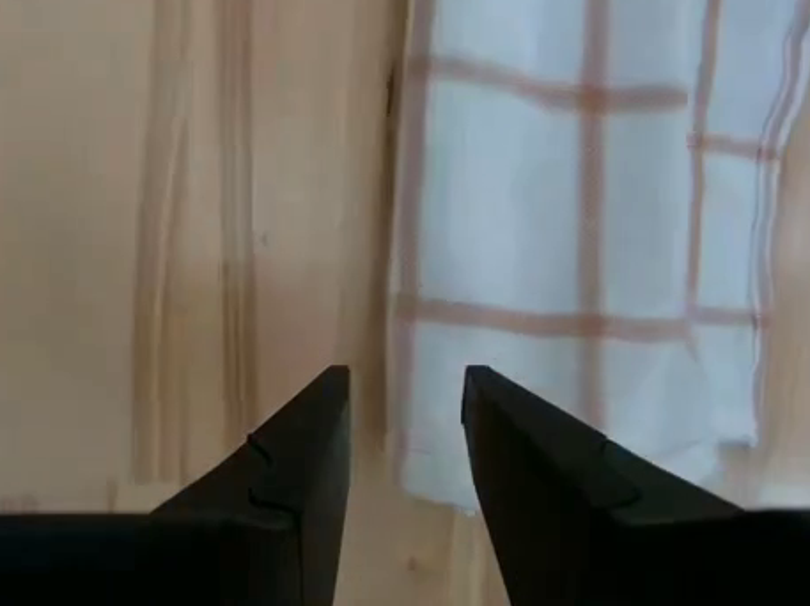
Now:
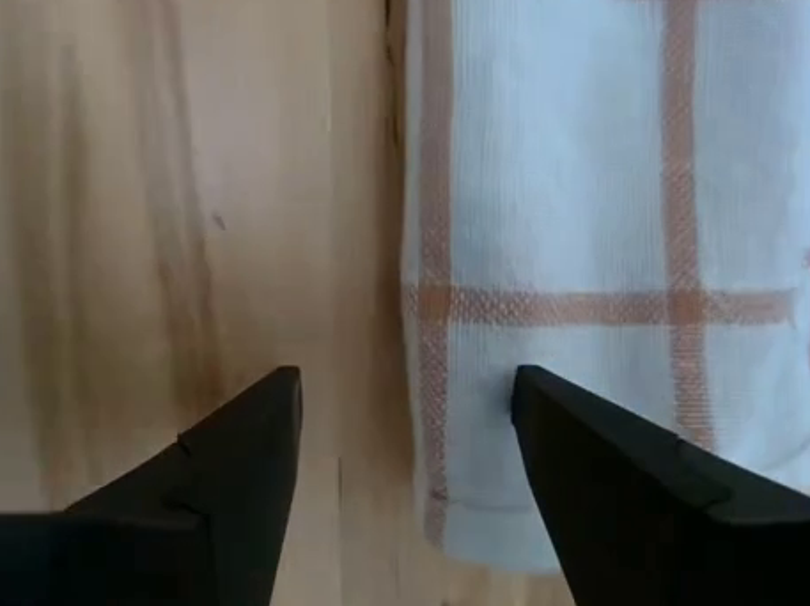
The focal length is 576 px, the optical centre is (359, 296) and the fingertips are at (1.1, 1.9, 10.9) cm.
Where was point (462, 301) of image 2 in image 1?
[427, 307]
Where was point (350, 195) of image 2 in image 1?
[354, 228]
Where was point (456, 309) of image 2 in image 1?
[423, 313]
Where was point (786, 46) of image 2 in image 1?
[666, 147]
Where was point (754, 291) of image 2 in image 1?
[643, 318]
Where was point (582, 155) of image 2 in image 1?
[524, 211]
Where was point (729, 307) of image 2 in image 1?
[623, 328]
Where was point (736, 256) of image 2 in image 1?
[630, 291]
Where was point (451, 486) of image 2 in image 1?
[416, 441]
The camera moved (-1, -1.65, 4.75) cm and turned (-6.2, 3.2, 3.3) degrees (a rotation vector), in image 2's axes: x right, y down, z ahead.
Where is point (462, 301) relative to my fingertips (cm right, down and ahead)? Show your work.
Same point in image 1: (427, 307)
Lens distortion: small
With the camera's turn undone = (427, 307) rotated by (6.2, -3.2, -3.3) degrees = (393, 242)
Shift in x = 393 − 462 = -69 px
Pixels from centre = 393 − 359 = 34 px
Depth = (focal length × move right − pixels from centre × move ahead) / shift = (576 × (-1) − 34 × 4.75) / (-69) = (-576 − 161.5) / (-69) = -737.5 / (-69) = 10.7 cm
Right of the camera = (x − centre x) × depth / focal length = (462 − 359) × 10.7 / 576 = 1.9 cm
Down from the camera = (y − centre y) × depth / focal length = (301 − 296) × 10.7 / 576 = 0.1 cm
Offset = (right, down, depth) − fingertips = (1.9, 0.1, 10.7) − (1.1, 1.9, 10.9) = (0.8, -1.8, -0.2) cm
Between the fingers? maybe
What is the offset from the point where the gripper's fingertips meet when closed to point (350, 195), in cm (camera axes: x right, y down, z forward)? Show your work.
Same point in image 1: (354, 228)
Lens distortion: small
With the camera's turn undone = (354, 228) rotated by (6.2, -3.2, -3.3) degrees = (316, 165)
Shift in x = 316 − 350 = -34 px
Pixels from centre = 316 − 359 = -43 px
Depth = (focal length × move right − pixels from centre × move ahead) / shift = (576 × (-1) − (-43) × 4.75) / (-34) = (-576 − (-204.25)) / (-34) = -371.75 / (-34) = 10.9 cm
Right of the camera = (x − centre x) × depth / focal length = (350 − 359) × 10.9 / 576 = -0.2 cm
Down from the camera = (y − centre y) × depth / focal length = (195 − 296) × 10.9 / 576 = -1.9 cm
Offset = (right, down, depth) − fingertips = (-0.2, -1.9, 10.9) − (1.1, 1.9, 10.9) = (-1.3, -3.8, 0.0) cm
Between the fingers? no
